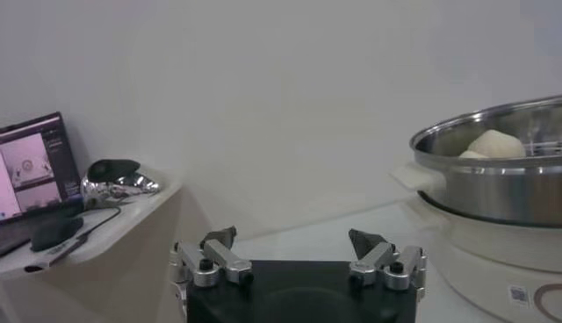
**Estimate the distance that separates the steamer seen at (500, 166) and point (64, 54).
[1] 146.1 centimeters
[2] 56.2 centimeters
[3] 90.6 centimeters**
[3]

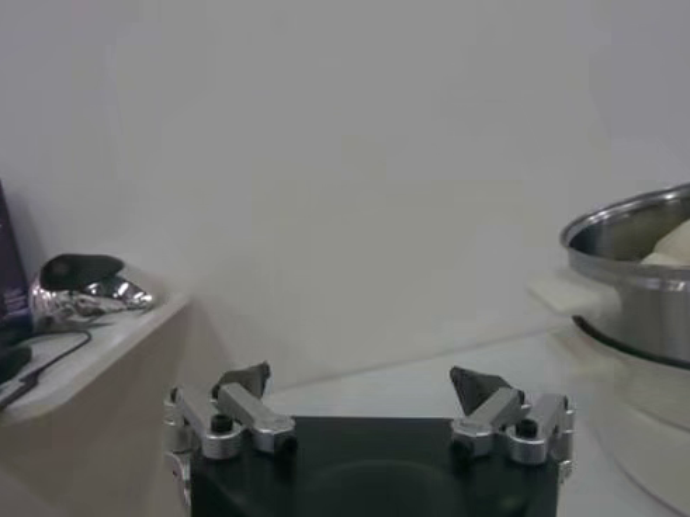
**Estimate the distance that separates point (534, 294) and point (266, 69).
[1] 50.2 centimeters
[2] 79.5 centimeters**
[1]

